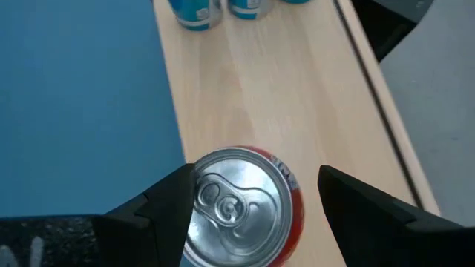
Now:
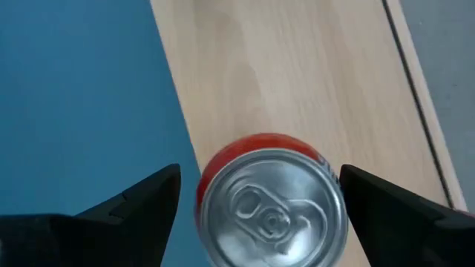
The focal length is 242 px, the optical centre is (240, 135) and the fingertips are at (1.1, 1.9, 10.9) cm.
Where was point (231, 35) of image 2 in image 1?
[229, 85]
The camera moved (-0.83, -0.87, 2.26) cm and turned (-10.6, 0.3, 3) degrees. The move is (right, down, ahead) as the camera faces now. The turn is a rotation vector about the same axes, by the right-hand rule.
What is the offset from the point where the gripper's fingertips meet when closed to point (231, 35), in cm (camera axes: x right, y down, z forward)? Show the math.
Match in image 1: (229, 85)
Lens distortion: small
Corrected for the turn = (229, 85) rotated by (10.6, -0.3, -3) degrees = (223, 37)
Shift in x = 223 - 231 = -8 px, too small to triangulate
Estimated depth ≈ 21.3 cm
Right of the camera = (x - centre x) × depth / focal length = (231 - 240) × 21.3 / 242 = -0.8 cm
Down from the camera = (y - centre y) × depth / focal length = (35 - 135) × 21.3 / 242 = -8.8 cm
Offset = (right, down, depth) - fingertips = (-0.8, -8.8, 21.3) - (1.1, 1.9, 10.9) = (-1.9, -10.7, 10.4) cm
Between the fingers? no
